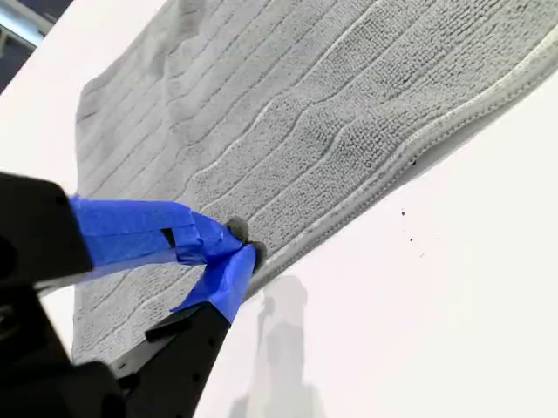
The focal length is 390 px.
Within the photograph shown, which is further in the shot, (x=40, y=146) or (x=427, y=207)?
(x=40, y=146)

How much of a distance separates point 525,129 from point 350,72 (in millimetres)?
77

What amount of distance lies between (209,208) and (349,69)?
0.094 meters

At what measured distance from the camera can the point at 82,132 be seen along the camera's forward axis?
14.00 inches

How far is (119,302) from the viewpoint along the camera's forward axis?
0.727ft

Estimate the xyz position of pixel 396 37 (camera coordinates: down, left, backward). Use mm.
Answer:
(-70, -46, -161)

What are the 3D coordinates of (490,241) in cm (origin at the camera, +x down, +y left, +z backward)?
(1.0, -6.0, -11.5)

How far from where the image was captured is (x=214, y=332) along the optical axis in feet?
0.320

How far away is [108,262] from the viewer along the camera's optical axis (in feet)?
0.257

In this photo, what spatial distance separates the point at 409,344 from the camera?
120 millimetres

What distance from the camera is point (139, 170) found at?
0.267 meters

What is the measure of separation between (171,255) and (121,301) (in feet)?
0.463

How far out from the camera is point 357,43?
174 mm

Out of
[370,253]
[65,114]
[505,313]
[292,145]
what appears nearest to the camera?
[505,313]

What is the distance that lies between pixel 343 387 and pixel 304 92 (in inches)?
4.97

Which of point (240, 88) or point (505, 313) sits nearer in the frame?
point (505, 313)

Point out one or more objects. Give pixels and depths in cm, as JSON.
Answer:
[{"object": "towel", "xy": [305, 130], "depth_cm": 17.4}]

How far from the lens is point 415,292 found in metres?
0.124
